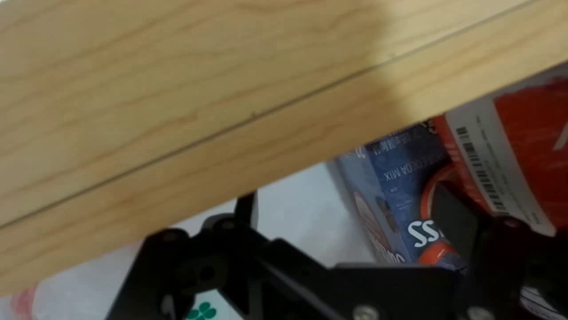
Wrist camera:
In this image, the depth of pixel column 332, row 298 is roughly 2.9 in.
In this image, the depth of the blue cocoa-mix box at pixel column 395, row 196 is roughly 8.2 in.
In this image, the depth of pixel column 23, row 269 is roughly 3.2 in.
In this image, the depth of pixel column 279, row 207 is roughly 14.2 in.
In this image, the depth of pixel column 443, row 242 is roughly 8.2 in.
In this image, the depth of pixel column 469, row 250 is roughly 5.1 in.
